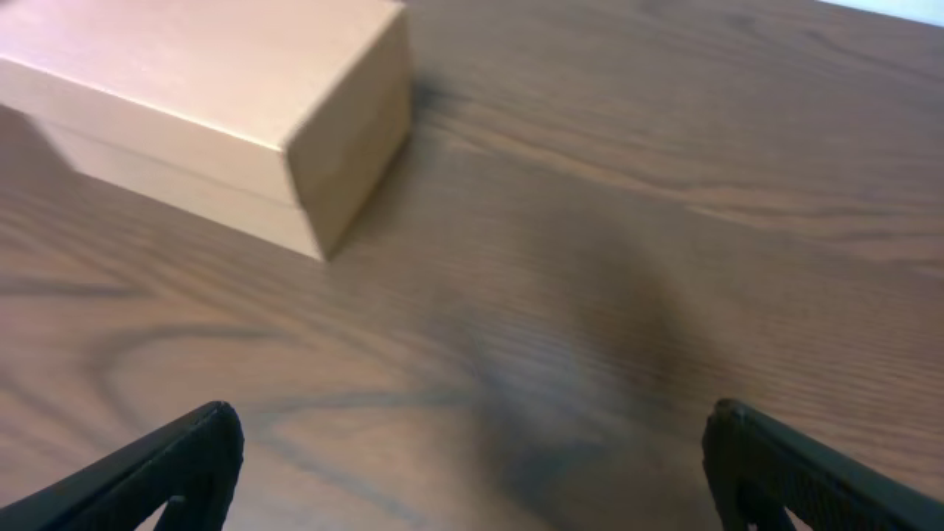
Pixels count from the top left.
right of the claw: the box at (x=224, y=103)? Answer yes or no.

no

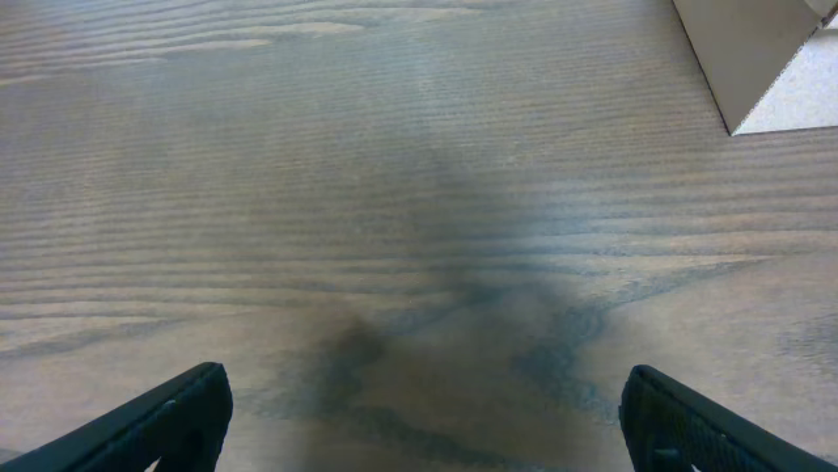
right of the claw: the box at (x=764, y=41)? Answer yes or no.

yes

